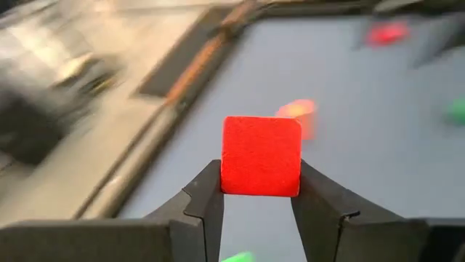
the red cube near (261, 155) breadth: 29 millimeters.
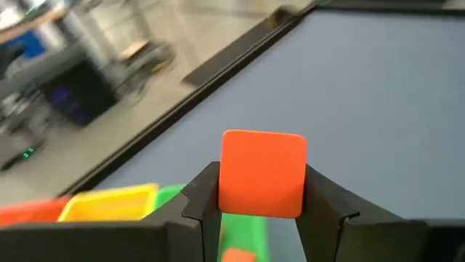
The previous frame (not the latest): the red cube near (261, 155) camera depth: 87 millimeters.
